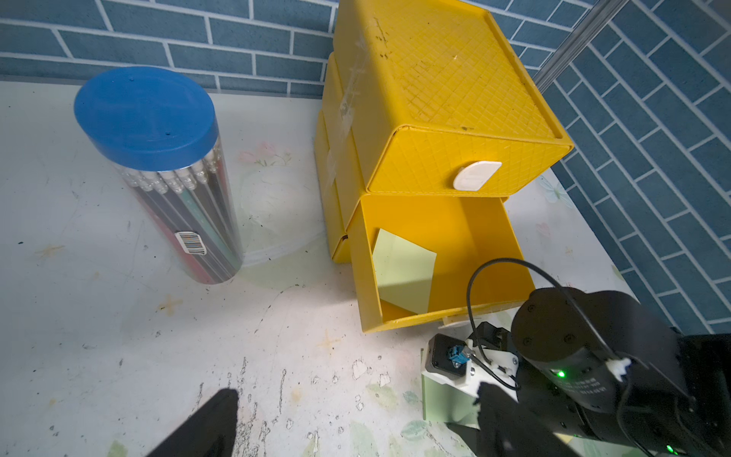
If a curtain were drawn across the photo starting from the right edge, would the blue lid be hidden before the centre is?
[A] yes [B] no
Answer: B
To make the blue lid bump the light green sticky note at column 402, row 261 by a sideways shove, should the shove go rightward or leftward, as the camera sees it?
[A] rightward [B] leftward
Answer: A
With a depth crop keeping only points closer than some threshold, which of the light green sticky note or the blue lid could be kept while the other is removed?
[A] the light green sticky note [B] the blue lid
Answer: B
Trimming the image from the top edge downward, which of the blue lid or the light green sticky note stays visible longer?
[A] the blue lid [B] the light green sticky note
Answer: B
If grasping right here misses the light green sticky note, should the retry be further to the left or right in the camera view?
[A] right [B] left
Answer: A
